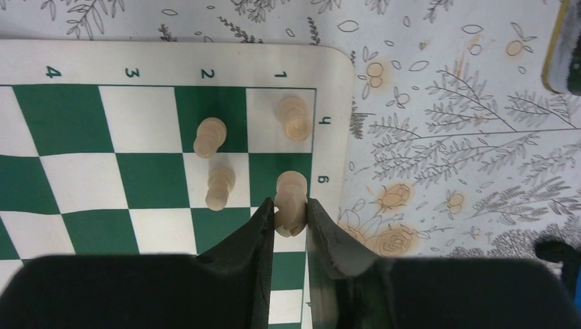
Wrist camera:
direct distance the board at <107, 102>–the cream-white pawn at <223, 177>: 3 inches
